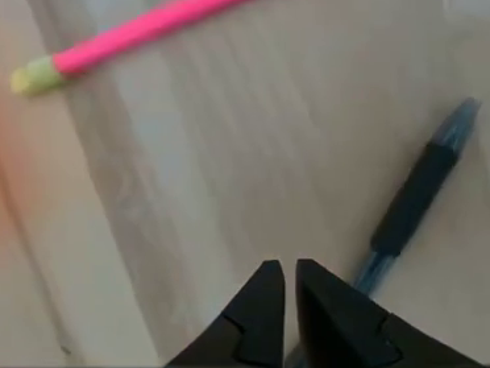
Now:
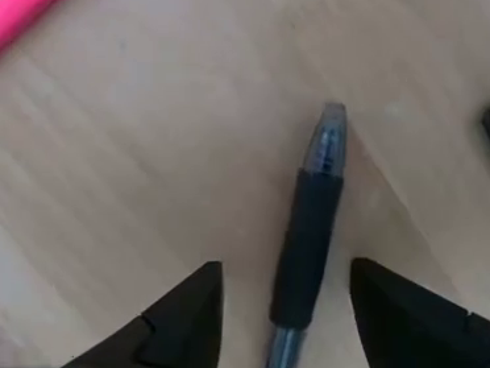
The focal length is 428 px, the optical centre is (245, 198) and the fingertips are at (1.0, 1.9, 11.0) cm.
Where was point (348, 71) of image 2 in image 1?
[487, 82]
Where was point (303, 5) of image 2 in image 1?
[467, 28]
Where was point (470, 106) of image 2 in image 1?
out of view
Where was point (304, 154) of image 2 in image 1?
[434, 132]
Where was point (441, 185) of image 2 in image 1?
out of view
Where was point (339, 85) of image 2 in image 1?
[476, 91]
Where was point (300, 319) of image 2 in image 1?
[394, 250]
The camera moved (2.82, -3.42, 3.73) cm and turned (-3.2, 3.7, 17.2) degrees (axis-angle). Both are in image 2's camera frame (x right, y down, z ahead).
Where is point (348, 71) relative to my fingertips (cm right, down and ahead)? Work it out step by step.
In image 1: (487, 82)
Lens distortion: small
Corrected for the turn = (487, 82) rotated by (3.2, -3.7, -17.2) degrees = (409, -2)
Shift in y = -2 − 71 = -73 px
Pixels from centre = -2 − 198 = -200 px
Depth = (focal length × move down − pixels from centre × move ahead) ÷ shift = (428 × (-3.42) − (-200) × 3.73) ÷ (-73) = (-1463.76 − (-746)) ÷ (-73) = -717.76 ÷ (-73) = 9.8 cm
Right of the camera = (x − centre x) × depth ÷ focal length = (348 − 245) × 9.8 ÷ 428 = 2.4 cm
Down from the camera = (y − centre y) × depth ÷ focal length = (71 − 198) × 9.8 ÷ 428 = -2.9 cm
From the fingertips = (right, down, depth) − fingertips = (2.4, -2.9, 9.8) − (1.0, 1.9, 11.0) = (1.4, -4.8, -1.2) cm
Would closing now pinch that exact spot? no
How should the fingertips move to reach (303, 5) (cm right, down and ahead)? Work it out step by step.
In image 1: (467, 28)
Lens distortion: small
Corrected for the turn = (467, 28) rotated by (3.2, -3.7, -17.2) degrees = (376, -50)
Shift in x = 376 − 303 = 73 px
Pixels from centre = 376 − 245 = 131 px
Depth = (focal length × move right − pixels from centre × move ahead) ÷ shift = (428 × 2.82 − 131 × 3.73) ÷ 73 = (1206.96 − 488.63) ÷ 73 = 718.33 ÷ 73 = 9.8 cm
Right of the camera = (x − centre x) × depth ÷ focal length = (303 − 245) × 9.8 ÷ 428 = 1.3 cm
Down from the camera = (y − centre y) × depth ÷ focal length = (5 − 198) × 9.8 ÷ 428 = -4.4 cm
From the fingertips = (right, down, depth) − fingertips = (1.3, -4.4, 9.8) − (1.0, 1.9, 11.0) = (0.3, -6.3, -1.2) cm
Would closing now pinch that exact spot? no
